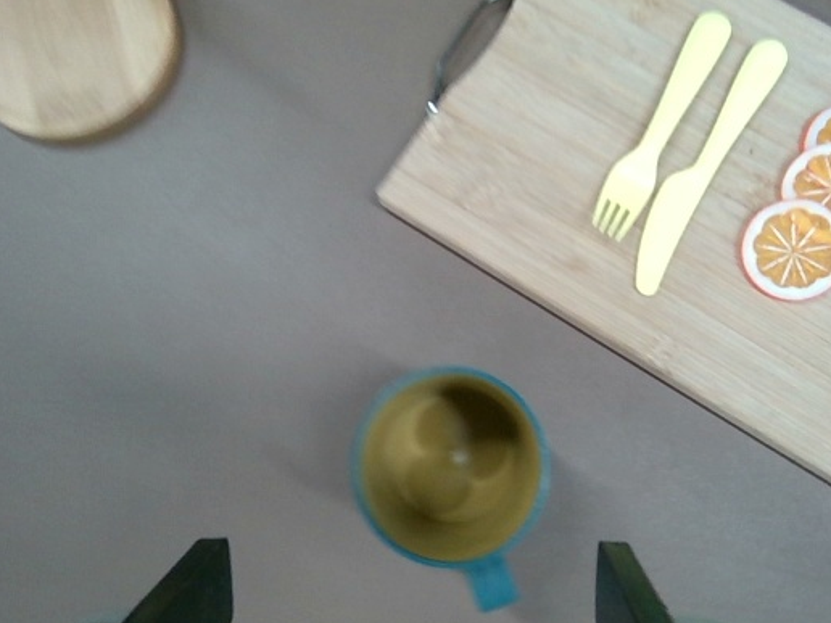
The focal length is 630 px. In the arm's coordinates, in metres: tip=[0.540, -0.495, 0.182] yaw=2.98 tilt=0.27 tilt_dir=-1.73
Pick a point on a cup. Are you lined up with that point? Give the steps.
Cup: at (451, 467)
Where the gripper would land: (437, 514)
Gap right in the picture ≈ 0.008 m
Gap up in the picture ≈ 0.026 m
Picture right, in the arm's axes = (cos(yaw), sin(yaw)) = (cos(2.98), sin(2.98)) = (-0.987, 0.161)
Picture up, in the arm's axes = (-sin(yaw), cos(yaw)) = (-0.161, -0.987)
Move = gap right * picture right + gap up * picture up = 0.008 * (-0.987, 0.161) + 0.026 * (-0.161, -0.987) = (-0.012, -0.024) m
New position = tip + move = (0.540, -0.495) + (-0.012, -0.024) = (0.528, -0.519) m
Distance to move = sqrt((-0.012)^2 + (-0.024)^2) = 0.027 m
Lined up (within 0.02 m)? 0.027 >= 0.02, so no
